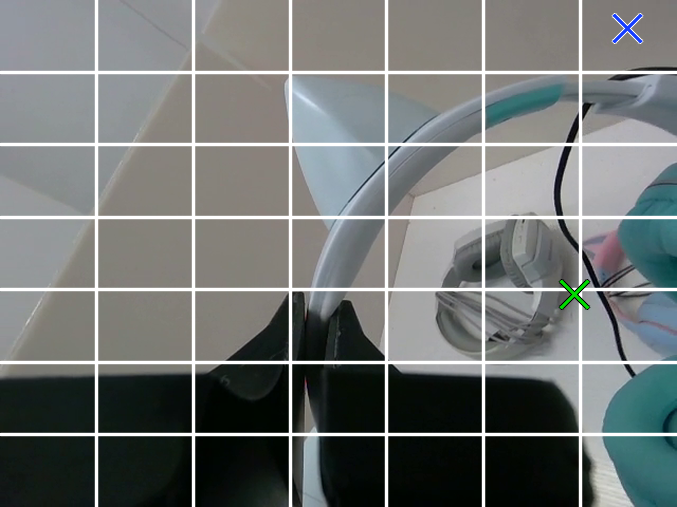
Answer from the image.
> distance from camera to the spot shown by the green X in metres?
0.564 meters
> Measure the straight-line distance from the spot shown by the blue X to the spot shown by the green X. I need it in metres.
0.339 meters
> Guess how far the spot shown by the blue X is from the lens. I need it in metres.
0.504 meters
